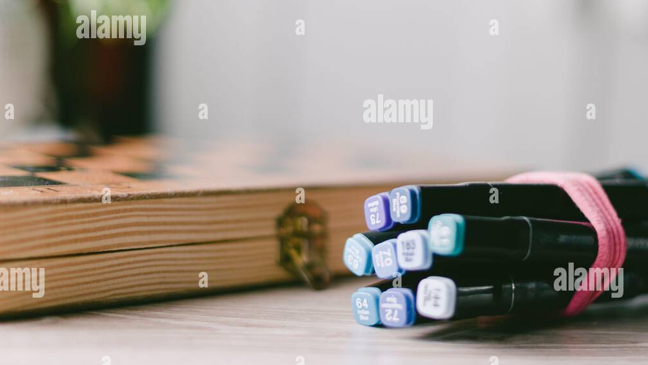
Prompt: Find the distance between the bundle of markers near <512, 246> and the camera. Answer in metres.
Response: 0.436

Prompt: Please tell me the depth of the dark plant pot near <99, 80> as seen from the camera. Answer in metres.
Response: 0.801

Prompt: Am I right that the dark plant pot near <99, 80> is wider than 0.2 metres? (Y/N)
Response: N

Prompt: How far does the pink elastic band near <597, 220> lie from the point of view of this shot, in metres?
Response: 0.462

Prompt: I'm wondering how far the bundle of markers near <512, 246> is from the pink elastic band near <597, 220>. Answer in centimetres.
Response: 4.4

